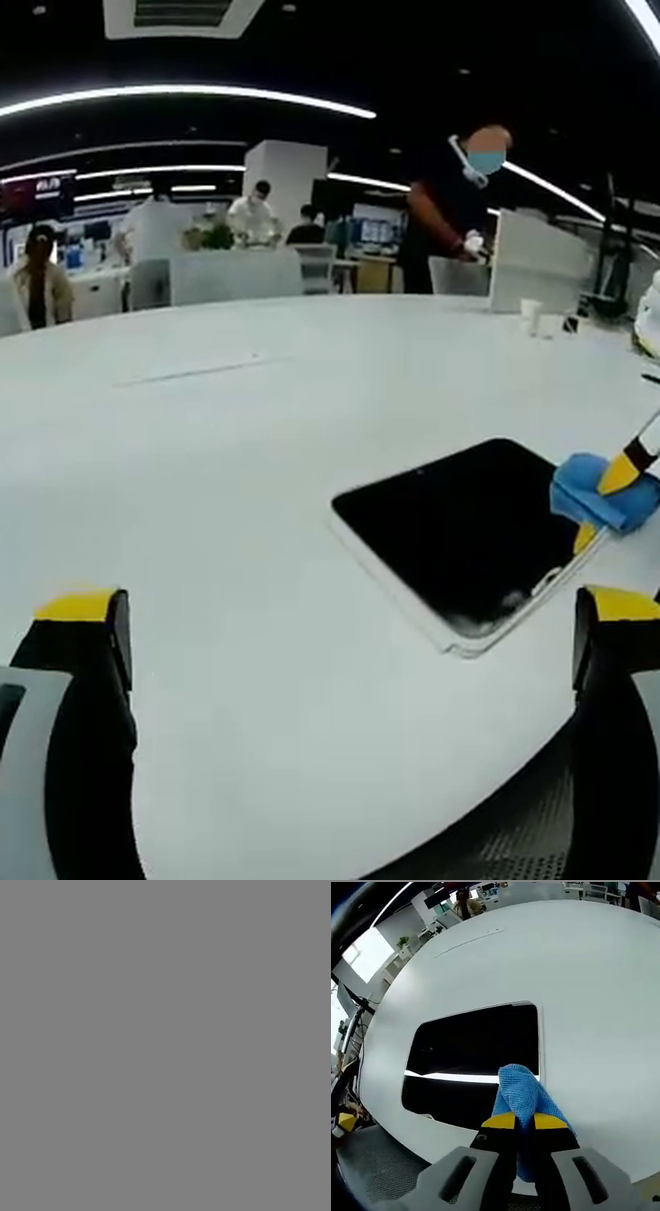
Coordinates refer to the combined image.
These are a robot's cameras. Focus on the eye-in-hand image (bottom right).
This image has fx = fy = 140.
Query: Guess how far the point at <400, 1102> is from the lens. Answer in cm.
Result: 21.0 cm
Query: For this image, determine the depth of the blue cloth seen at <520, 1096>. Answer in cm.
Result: 9.9 cm
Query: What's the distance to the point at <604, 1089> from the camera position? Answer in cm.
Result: 11.0 cm
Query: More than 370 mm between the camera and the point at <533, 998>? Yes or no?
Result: no
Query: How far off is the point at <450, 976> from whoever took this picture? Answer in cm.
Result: 31.7 cm
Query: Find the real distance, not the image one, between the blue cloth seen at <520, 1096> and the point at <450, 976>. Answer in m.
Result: 0.330 m
